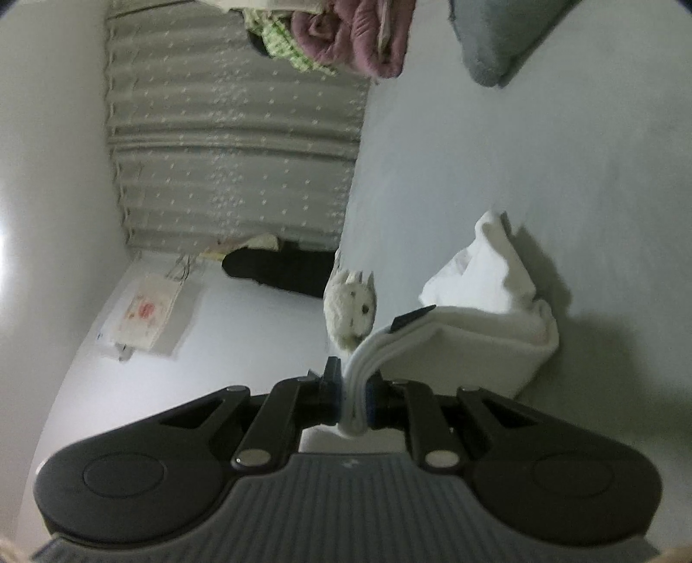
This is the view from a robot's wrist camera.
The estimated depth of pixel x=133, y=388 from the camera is one hundred ninety-five centimetres.
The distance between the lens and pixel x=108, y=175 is two hundred twenty-two centimetres.
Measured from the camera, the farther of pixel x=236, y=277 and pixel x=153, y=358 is pixel x=236, y=277.
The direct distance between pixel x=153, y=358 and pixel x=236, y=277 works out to one hundred five centimetres.
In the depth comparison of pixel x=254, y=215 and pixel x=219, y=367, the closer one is pixel x=219, y=367.
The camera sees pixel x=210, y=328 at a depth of two hundred forty-seven centimetres.
